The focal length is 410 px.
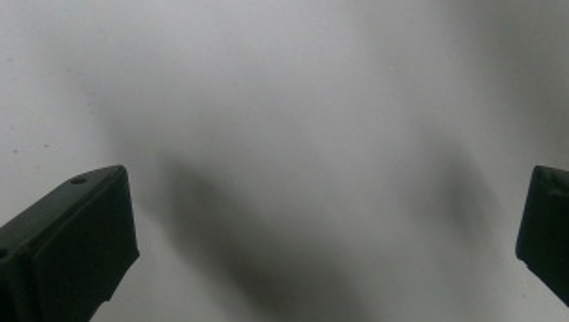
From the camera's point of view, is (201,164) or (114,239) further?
(201,164)

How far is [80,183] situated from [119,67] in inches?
1.38

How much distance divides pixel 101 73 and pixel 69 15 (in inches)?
0.58

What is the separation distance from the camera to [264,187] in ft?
0.358

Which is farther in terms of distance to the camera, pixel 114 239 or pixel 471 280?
pixel 471 280

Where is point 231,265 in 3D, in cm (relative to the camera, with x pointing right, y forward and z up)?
(-1.5, 11.5, -3.0)

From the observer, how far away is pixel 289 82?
102mm

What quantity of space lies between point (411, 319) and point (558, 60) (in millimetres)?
81

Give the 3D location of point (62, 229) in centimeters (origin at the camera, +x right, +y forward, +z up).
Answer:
(-3.6, 6.5, -1.1)

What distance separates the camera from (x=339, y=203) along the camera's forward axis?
11.0cm

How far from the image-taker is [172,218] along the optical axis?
11.1cm

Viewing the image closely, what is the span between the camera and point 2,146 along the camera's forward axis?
10.6 centimetres

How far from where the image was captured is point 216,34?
9.9 centimetres

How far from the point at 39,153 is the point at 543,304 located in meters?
0.149

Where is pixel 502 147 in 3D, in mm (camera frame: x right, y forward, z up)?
(58, 107, 3)

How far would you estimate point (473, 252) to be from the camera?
0.114 meters

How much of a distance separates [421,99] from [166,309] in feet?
0.305

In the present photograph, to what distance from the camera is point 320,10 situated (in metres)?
0.098

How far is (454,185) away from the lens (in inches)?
4.30

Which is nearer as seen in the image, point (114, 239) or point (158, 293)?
point (114, 239)

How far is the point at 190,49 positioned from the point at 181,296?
69 mm
